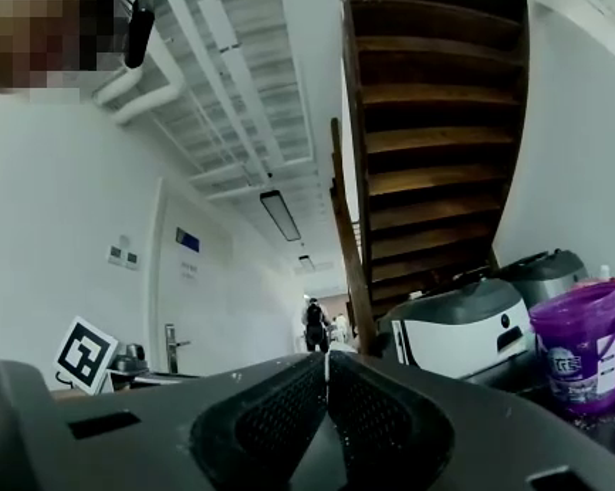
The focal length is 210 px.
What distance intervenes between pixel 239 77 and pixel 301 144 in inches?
36.93

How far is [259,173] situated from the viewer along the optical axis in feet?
5.876

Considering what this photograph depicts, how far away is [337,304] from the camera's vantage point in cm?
496.6

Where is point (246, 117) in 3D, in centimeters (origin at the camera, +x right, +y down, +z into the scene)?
(-47.0, -96.0, 145.9)

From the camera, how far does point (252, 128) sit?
1563mm

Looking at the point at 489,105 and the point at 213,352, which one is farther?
the point at 213,352

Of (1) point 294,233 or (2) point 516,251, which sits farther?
(1) point 294,233

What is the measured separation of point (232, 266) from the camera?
229.8cm

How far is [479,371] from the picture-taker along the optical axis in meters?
0.418

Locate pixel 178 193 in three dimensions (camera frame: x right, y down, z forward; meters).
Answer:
(-1.009, -0.401, 1.537)

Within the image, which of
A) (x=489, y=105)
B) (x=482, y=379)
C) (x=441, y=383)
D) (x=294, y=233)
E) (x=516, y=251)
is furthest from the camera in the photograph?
(x=294, y=233)

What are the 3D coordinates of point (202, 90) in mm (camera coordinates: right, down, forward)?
(-723, -1038, 1199)

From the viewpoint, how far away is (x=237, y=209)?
2.634 metres

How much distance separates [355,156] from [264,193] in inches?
42.26

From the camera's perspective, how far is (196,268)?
1644mm

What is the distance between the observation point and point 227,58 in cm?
87.5

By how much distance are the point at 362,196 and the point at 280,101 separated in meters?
0.951

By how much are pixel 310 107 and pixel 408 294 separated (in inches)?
72.69

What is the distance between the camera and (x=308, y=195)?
266.8 cm

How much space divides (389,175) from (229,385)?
4.905 feet

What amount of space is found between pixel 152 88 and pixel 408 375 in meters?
1.825

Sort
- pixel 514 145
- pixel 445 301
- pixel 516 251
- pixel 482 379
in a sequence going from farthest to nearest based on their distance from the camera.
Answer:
pixel 516 251
pixel 514 145
pixel 445 301
pixel 482 379
